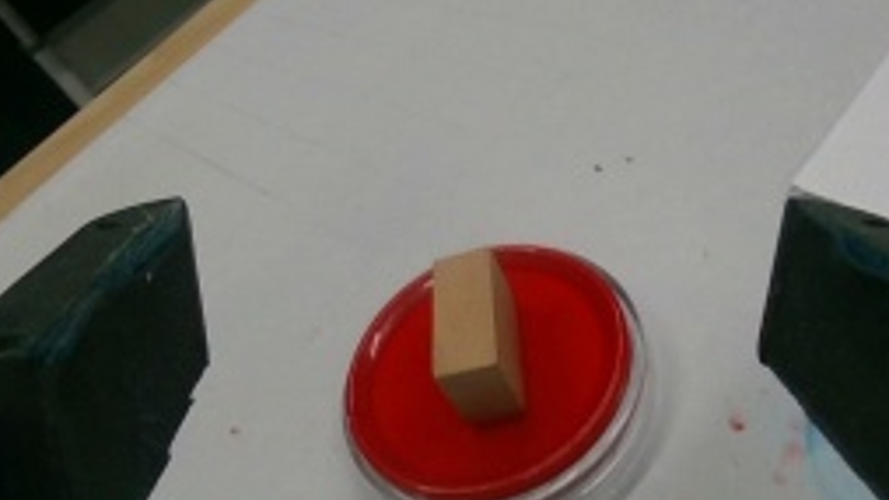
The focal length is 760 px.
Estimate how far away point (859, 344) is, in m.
0.088
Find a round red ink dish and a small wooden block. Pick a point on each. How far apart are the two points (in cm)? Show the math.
Round red ink dish: pixel (484, 477), depth ~ 17.2 cm
Small wooden block: pixel (477, 351), depth ~ 16.5 cm
Gap across the image ~ 2.9 cm
Depth gap = 17.2 - 16.5 = 0.7 cm
Total distance = sqrt(gap across the image**2 + depth gap**2) = sqrt(2.9**2 + 0.7**2) = 3.0 cm
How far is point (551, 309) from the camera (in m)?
0.198
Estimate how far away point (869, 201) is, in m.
0.195
